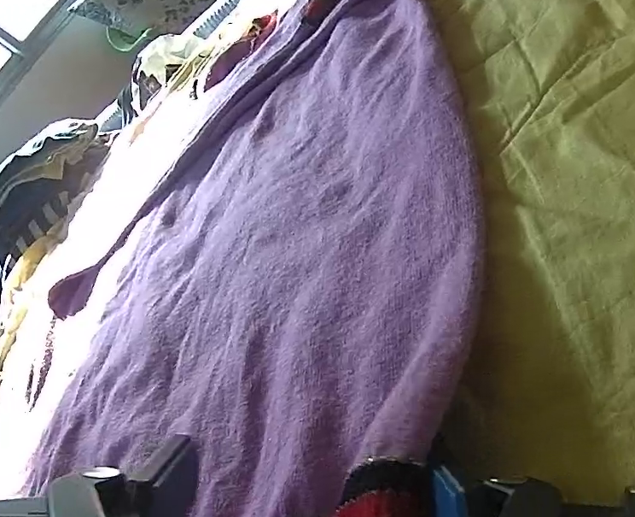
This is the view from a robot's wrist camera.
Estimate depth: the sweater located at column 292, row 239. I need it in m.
It's 0.282 meters away.
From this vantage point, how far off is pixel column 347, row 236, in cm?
Roughly 24.2 centimeters.
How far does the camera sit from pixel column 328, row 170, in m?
About 0.298 meters.
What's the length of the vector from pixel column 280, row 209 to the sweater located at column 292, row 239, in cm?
That's roughly 2.9 centimeters.
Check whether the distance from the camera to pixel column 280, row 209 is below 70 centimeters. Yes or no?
Yes
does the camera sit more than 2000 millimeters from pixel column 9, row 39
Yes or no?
Yes
